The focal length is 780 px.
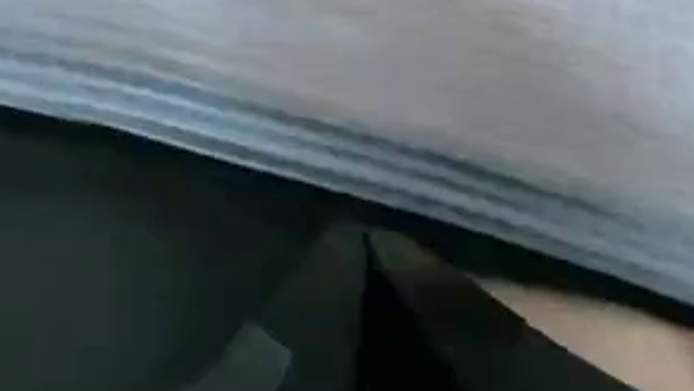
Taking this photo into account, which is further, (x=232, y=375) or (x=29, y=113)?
(x=29, y=113)

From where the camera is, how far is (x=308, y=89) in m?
0.116

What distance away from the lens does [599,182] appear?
0.120 meters

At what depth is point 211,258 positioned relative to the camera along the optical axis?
11.8cm

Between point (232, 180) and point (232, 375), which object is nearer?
point (232, 375)

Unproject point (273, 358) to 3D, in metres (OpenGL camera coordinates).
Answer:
(-0.006, -0.014, -0.068)

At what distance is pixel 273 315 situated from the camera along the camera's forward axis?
0.076 meters

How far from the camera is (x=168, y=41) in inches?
4.49

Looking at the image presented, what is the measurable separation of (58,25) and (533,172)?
2.96 inches

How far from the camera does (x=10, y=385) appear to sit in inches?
4.52

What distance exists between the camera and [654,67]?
0.386 ft

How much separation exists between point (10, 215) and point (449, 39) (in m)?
0.072

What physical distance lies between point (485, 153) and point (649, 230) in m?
0.028

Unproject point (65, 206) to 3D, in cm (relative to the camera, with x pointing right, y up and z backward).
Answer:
(-4.4, -0.2, -11.7)

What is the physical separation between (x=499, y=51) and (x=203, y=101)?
45 mm

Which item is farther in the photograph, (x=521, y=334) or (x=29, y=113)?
(x=29, y=113)

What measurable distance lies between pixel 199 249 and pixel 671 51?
0.077 metres

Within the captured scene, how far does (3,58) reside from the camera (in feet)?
0.376

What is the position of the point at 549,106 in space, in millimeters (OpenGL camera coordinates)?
(30, 14, -118)

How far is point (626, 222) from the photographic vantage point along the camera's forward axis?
0.122 meters

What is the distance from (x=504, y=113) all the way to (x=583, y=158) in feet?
0.045
